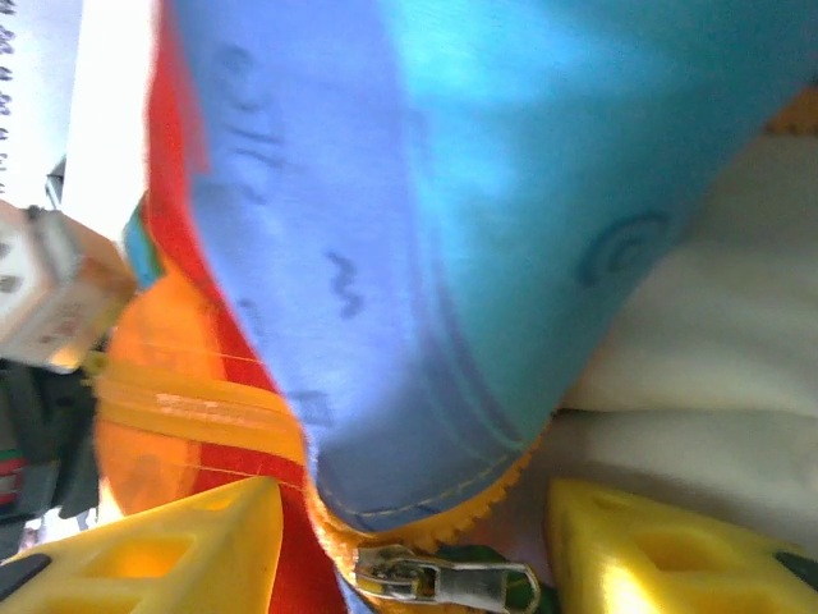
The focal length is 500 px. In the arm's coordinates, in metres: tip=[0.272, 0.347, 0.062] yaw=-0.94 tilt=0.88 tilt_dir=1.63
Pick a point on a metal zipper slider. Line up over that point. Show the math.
Metal zipper slider: at (441, 580)
Spot straight below the gripper: (412, 502)
Error right in the picture ≈ 0.014 m
Error up in the picture ≈ -0.006 m
Picture right, in the arm's axes = (cos(yaw), sin(yaw)) = (cos(-0.94), sin(-0.94)) = (0.590, -0.808)
Picture up, in the arm's axes = (-sin(yaw), cos(yaw)) = (0.808, 0.590)
Move = error right × picture right + error up × picture up = 0.014 × (0.590, -0.808) + (-0.006) × (0.808, 0.590) = (0.003, -0.015) m
Goal = tip + move = (0.272, 0.347) + (0.003, -0.015) = (0.275, 0.332) m
Distance to move = √(0.003² + (-0.015)²) = 0.015 m
Already lined up (within 0.02 m)? 0.015 < 0.02, so yes
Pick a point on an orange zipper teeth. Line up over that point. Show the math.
Orange zipper teeth: at (476, 507)
Spot straight below the gripper: (412, 502)
Error right in the picture ≈ 0.015 m
Error up in the picture ≈ 0.003 m
Picture right, in the arm's axes = (cos(yaw), sin(yaw)) = (cos(-0.94), sin(-0.94)) = (0.590, -0.808)
Picture up, in the arm's axes = (-sin(yaw), cos(yaw)) = (0.808, 0.590)
Move = error right × picture right + error up × picture up = 0.015 × (0.590, -0.808) + 0.003 × (0.808, 0.590) = (0.011, -0.010) m
Goal = tip + move = (0.272, 0.347) + (0.011, -0.010) = (0.283, 0.337) m
Distance to move = √(0.011² + (-0.010)²) = 0.015 m
Already lined up (within 0.02 m)? 0.015 < 0.02, so yes
